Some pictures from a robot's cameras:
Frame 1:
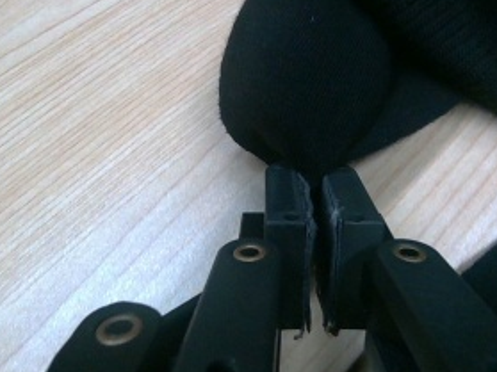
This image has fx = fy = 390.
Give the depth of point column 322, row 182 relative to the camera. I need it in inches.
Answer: It's 3.5 in away.
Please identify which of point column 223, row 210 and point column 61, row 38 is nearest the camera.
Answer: Closer: point column 223, row 210
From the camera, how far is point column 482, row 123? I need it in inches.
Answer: 4.6 in or so.
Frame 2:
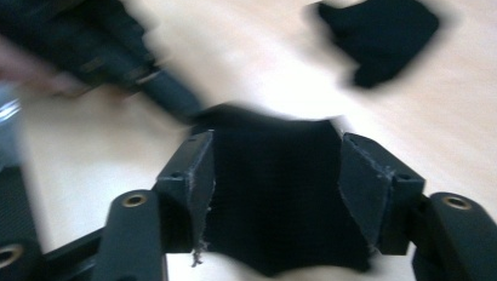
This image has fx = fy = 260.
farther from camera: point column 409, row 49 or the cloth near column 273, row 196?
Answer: Point column 409, row 49 is farther.
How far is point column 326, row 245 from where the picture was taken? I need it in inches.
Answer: Roughly 5.7 in from the viewpoint.
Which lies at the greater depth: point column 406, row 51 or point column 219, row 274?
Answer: Point column 406, row 51 is more distant.
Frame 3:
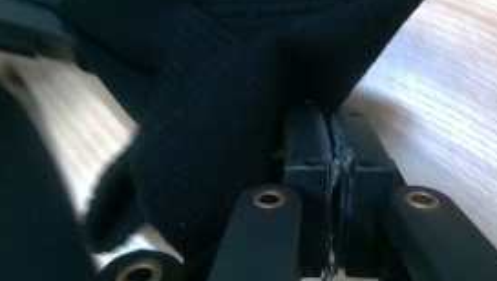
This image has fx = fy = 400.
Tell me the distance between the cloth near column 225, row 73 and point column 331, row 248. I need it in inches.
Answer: I get 1.9 in.
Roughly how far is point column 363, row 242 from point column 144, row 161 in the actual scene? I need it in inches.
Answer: Close to 2.0 in.
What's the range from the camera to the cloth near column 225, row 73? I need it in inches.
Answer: The cloth near column 225, row 73 sits about 3.8 in away.
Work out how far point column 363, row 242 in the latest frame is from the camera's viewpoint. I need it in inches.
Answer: Close to 3.1 in.
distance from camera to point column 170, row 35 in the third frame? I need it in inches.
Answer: Somewhere near 4.5 in.
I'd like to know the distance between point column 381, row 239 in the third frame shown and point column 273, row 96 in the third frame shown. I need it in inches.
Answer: Estimated: 1.6 in.
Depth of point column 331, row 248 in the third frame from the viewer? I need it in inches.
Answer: Roughly 3.4 in from the viewpoint.
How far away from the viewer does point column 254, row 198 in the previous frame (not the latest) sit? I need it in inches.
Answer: Its depth is about 6.6 in.
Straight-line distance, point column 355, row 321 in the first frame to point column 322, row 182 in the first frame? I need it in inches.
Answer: Just about 1.2 in.
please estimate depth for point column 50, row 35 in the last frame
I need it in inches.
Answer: Close to 5.5 in.
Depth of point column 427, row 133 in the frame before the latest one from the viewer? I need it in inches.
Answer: 7.3 in.
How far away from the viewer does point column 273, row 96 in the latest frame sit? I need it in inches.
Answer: Around 3.8 in.
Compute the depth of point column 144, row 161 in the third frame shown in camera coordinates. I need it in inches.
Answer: I'd say 3.7 in.
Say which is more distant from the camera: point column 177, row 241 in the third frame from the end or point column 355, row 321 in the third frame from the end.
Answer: point column 177, row 241 in the third frame from the end
